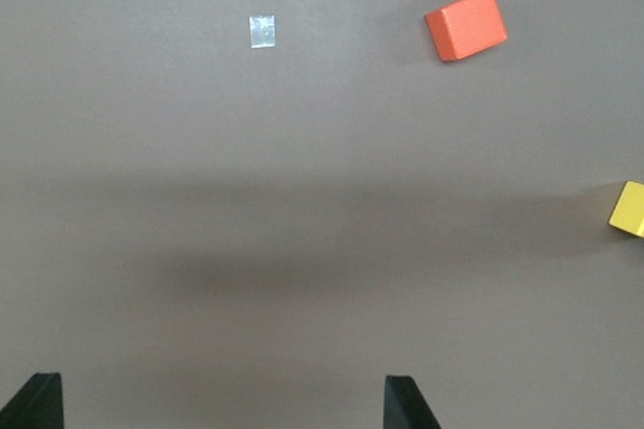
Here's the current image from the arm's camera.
The gap between the jaw tips and the red block at (x=467, y=27) is about 17.1 inches.
